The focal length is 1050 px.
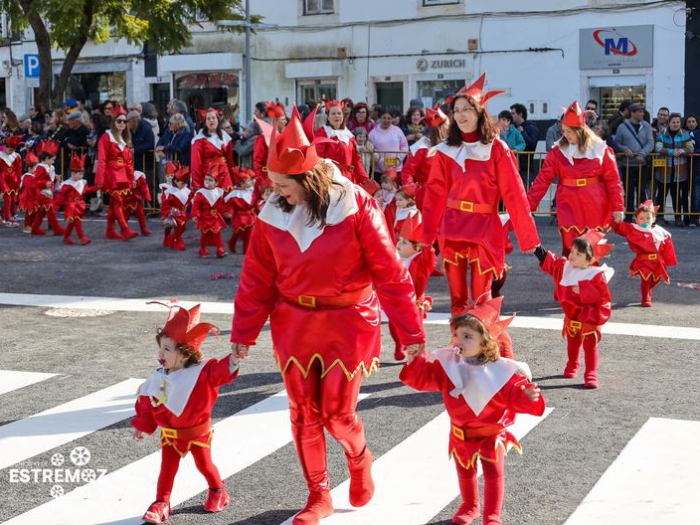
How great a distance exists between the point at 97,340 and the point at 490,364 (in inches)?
195

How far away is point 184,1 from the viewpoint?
936 inches

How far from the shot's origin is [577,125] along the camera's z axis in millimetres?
9595

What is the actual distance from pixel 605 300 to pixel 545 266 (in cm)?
54

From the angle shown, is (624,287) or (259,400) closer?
(259,400)

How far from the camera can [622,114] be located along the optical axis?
57.7 ft

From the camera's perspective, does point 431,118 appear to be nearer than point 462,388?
No

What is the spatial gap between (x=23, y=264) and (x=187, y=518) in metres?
9.29

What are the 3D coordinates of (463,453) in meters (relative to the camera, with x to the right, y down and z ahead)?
(0.51, 0.86, 4.71)

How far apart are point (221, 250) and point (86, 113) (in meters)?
8.33

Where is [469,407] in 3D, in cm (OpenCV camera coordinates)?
(53, 64, 468)

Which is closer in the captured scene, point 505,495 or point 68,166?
point 505,495

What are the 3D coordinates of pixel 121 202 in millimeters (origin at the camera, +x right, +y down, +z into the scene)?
(-3449, -909, 15952)

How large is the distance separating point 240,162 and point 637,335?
1049 centimetres

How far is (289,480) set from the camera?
17.8ft

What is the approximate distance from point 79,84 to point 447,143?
1154 inches

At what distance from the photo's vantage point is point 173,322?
4.93 m

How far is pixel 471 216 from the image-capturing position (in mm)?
7390

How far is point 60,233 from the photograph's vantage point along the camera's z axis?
16775mm

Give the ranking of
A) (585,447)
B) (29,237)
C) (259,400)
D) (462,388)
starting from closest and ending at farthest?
(462,388)
(585,447)
(259,400)
(29,237)

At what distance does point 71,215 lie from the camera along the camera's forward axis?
1552 centimetres

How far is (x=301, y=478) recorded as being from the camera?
17.9 ft

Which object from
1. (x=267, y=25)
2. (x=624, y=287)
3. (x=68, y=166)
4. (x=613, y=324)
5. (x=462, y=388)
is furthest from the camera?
(x=267, y=25)
